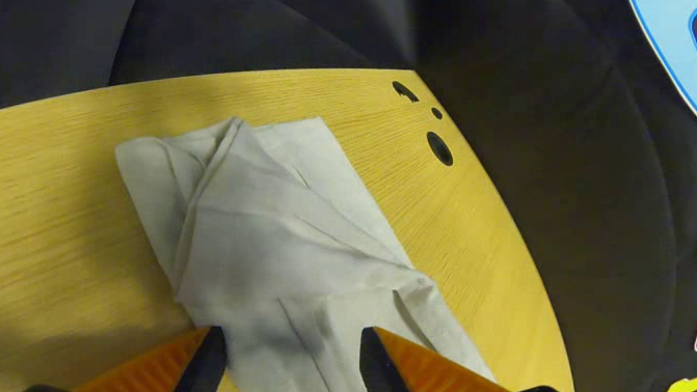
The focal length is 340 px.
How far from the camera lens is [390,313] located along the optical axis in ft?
0.67

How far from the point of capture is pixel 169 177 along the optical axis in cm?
13.8

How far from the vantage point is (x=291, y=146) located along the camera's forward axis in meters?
0.21

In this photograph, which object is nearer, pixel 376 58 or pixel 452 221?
pixel 452 221

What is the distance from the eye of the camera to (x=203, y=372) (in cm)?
9.1

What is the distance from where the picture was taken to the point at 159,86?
6.17 inches

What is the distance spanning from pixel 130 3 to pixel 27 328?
0.48m

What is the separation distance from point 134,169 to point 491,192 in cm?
50.6

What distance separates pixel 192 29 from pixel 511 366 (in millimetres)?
713

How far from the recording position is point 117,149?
124mm

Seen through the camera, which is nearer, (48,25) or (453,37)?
(48,25)

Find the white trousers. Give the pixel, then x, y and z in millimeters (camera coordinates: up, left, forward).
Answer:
(273, 240), at (-25, 36, 159)

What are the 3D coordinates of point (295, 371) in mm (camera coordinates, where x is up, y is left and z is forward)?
(-98, 22, 141)

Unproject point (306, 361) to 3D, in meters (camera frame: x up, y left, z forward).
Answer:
(-0.095, 0.018, 0.147)

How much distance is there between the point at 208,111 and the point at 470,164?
0.41m

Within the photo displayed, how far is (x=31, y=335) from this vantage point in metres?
0.07

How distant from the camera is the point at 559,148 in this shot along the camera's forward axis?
1.324 ft

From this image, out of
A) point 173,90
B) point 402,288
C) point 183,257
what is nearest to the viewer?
point 183,257
